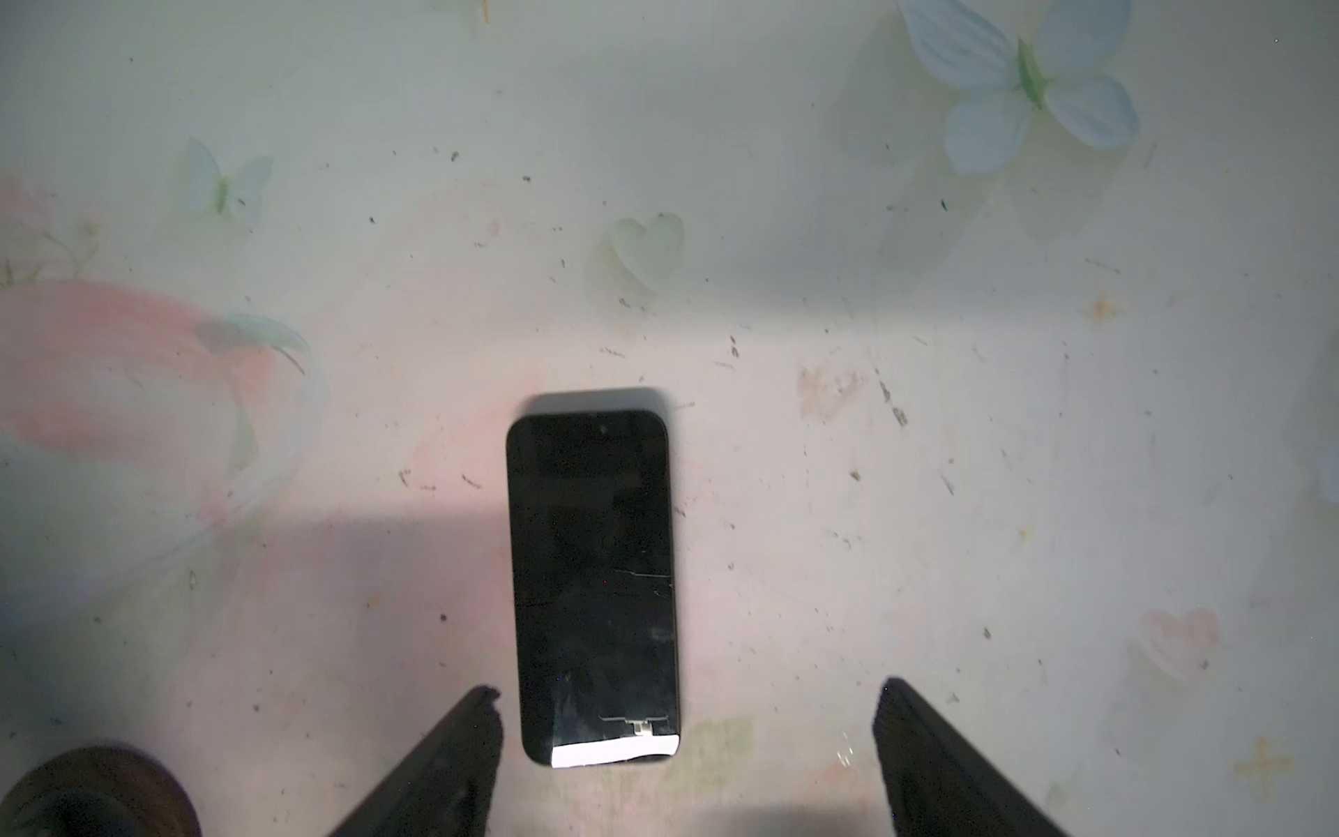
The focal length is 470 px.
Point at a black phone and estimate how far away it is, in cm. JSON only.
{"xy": [588, 463], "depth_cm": 20.8}
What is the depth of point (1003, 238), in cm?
21.6
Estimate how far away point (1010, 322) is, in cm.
21.6
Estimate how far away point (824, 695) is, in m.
0.22
